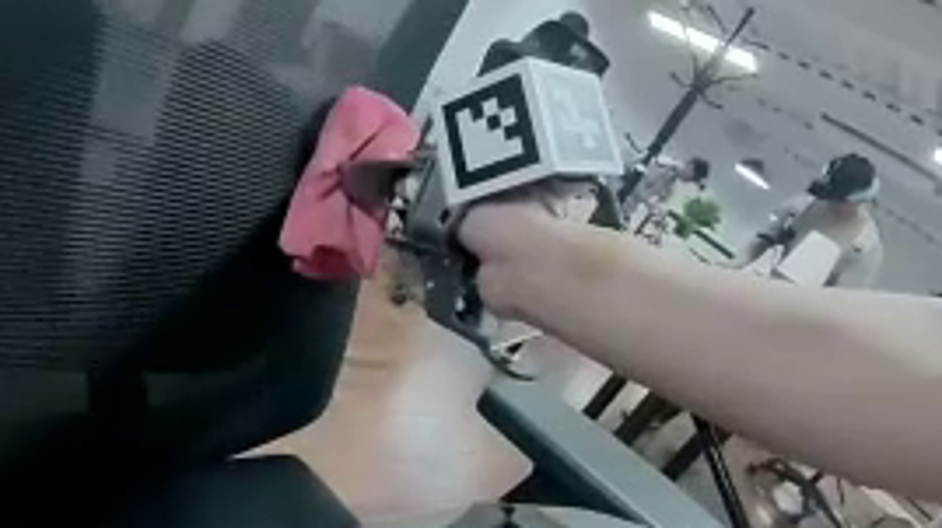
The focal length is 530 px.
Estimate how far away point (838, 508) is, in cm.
258.2
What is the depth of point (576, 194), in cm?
29.8
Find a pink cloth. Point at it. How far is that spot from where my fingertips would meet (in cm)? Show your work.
Where the fingertips would meet: at (534, 504), depth ≈ 11.0 cm
Pink cloth: at (344, 180), depth ≈ 36.9 cm
Forward = object depth − fingertip depth = 36.9 − 11.0 = 25.9 cm
Right of the fingertips ≈ -11.8 cm
Down from the fingertips ≈ -11.2 cm
Straight-line distance = √(forward² + right² + down²) = √(25.9² + (-11.8)² + (-11.2)²) = 30.6 cm
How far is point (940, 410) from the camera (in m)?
0.188
